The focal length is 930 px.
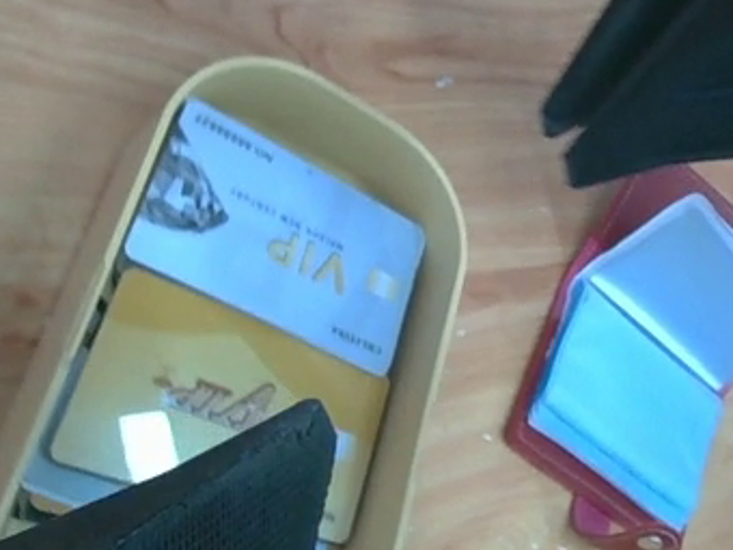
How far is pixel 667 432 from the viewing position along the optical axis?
0.38 metres

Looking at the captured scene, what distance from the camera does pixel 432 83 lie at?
14.91 inches

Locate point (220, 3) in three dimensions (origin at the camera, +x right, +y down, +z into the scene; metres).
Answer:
(-0.046, -0.092, 0.339)

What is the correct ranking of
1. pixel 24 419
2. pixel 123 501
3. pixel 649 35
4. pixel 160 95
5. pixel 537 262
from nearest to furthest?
pixel 123 501 < pixel 649 35 < pixel 24 419 < pixel 160 95 < pixel 537 262

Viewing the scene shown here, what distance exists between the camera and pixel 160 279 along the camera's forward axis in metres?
0.27

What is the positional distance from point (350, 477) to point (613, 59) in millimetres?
145

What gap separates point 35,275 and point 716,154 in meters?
0.19

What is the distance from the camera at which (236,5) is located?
1.118ft

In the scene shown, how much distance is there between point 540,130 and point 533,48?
41 millimetres

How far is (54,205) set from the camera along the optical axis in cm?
29.3

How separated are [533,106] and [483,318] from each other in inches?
4.13

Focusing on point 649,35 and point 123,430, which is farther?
point 123,430

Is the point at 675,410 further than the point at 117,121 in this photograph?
Yes

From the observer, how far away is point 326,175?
1.016ft

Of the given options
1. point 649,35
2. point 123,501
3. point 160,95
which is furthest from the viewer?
point 160,95

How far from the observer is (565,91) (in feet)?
0.82

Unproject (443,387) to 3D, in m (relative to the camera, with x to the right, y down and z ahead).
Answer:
(0.029, 0.041, 0.344)

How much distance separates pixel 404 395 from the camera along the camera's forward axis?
0.30m

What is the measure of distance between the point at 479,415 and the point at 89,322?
14.7cm

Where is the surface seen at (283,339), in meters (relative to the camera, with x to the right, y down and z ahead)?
(-0.023, 0.019, 0.289)

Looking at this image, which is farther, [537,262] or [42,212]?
[537,262]

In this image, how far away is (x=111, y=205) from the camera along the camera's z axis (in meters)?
0.28

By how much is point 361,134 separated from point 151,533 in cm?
22.2
